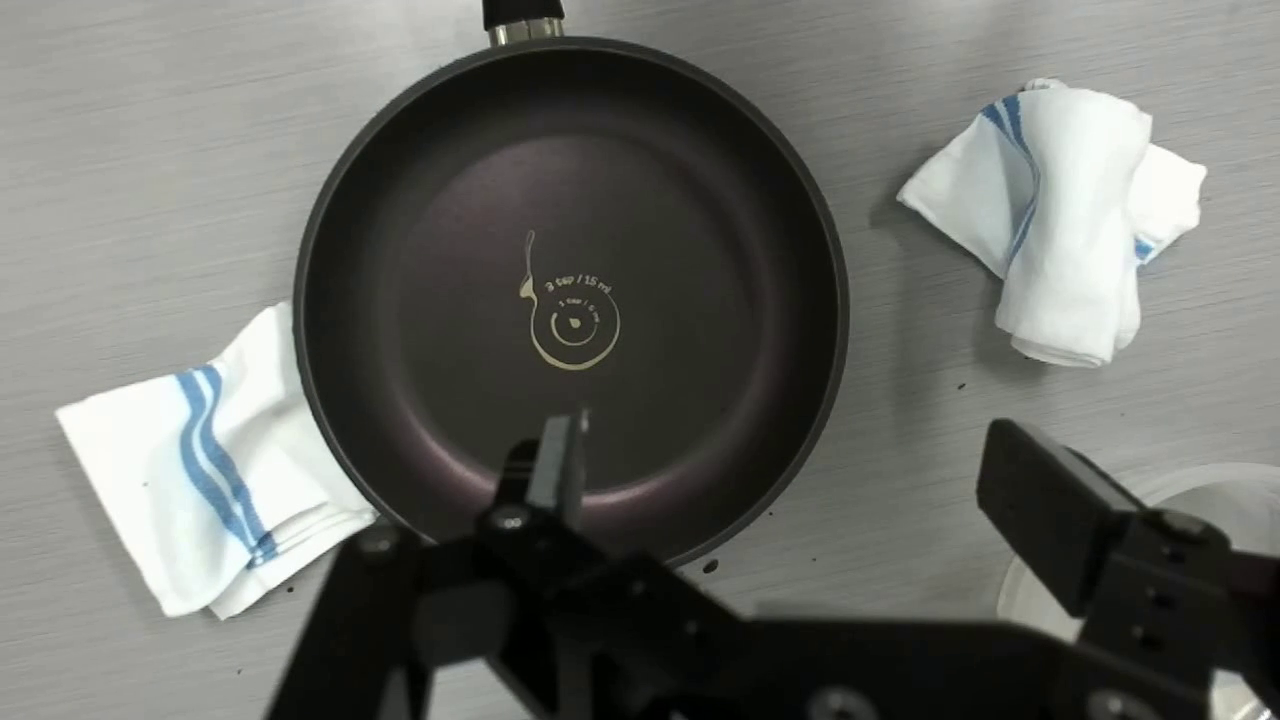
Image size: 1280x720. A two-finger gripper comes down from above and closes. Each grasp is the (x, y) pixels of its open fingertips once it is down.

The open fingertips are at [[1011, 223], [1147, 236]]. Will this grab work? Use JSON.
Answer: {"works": true}

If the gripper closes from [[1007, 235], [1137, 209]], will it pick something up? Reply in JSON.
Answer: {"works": true}

